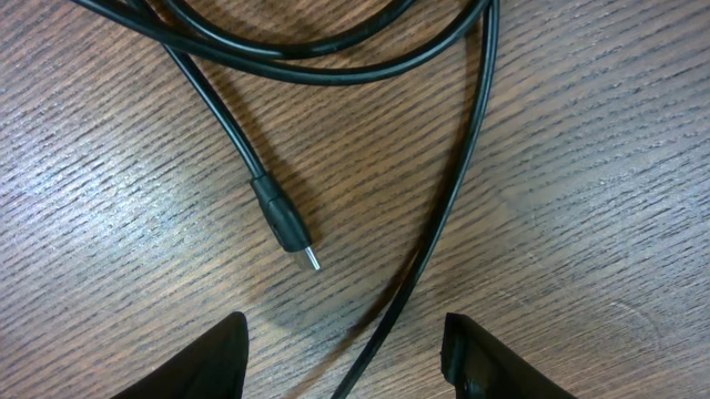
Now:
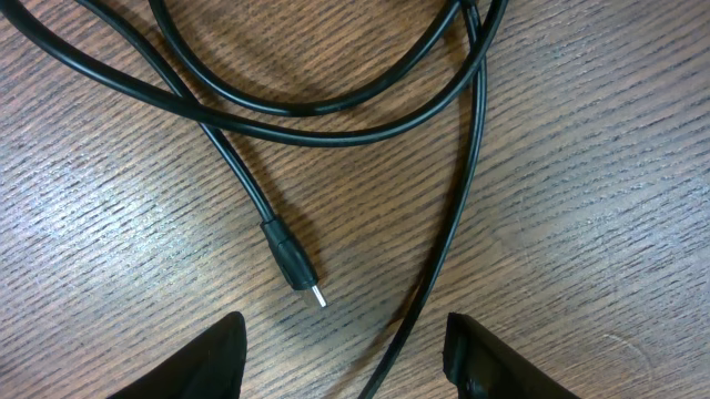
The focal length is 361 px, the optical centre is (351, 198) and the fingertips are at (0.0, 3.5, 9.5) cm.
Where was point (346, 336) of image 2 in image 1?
[342, 302]
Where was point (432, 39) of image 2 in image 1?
out of view
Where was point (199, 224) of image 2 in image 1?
[184, 182]
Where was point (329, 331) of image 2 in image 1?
[323, 297]
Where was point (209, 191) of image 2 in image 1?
[194, 145]
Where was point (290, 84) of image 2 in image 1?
[280, 26]
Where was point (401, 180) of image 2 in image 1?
[401, 134]
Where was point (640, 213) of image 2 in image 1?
[658, 174]
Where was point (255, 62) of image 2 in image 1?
[242, 1]
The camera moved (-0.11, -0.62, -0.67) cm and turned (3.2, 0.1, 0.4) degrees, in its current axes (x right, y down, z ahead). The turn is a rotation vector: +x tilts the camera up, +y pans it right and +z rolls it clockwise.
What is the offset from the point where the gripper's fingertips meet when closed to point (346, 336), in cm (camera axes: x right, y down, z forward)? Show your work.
Same point in image 1: (342, 302)
Lens distortion: small
Without the rotation = (342, 302) rotated by (-3.2, -0.1, -0.4) degrees = (342, 324)
Disparity in y = 324 − 336 = -12 px
Pixels from centre = 324 − 198 = 126 px
Depth = (focal length × move down − pixels from centre × move ahead) / disparity = (361 × (-0.62) − 126 × (-0.67)) / (-12) = (-223.82 − (-84.42)) / (-12) = -139.4 / (-12) = 11.6 cm
Right of the camera = (x − centre x) × depth / focal length = (346 − 351) × 11.6 / 361 = -0.2 cm
Down from the camera = (y − centre y) × depth / focal length = (336 − 198) × 11.6 / 361 = 4.4 cm
From the fingertips = (right, down, depth) − fingertips = (-0.2, 4.4, 11.6) − (0.0, 3.5, 9.5) = (-0.2, 0.9, 2.1) cm
Between the fingers? no
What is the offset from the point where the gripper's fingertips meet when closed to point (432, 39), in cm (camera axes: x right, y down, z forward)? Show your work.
Same point in image 1: out of view, so can't triangulate
Depth ≈ 8.8 cm
Right of the camera = (x − centre x) × depth / focal length = (432 − 351) × 8.8 / 361 = 2.0 cm
Down from the camera = (y − centre y) × depth / focal length = (39 − 198) × 8.8 / 361 = -3.9 cm
From the fingertips = (right, down, depth) − fingertips = (2.0, -3.9, 8.8) − (0.0, 3.5, 9.5) = (2.0, -7.4, -0.7) cm
Between the fingers? no
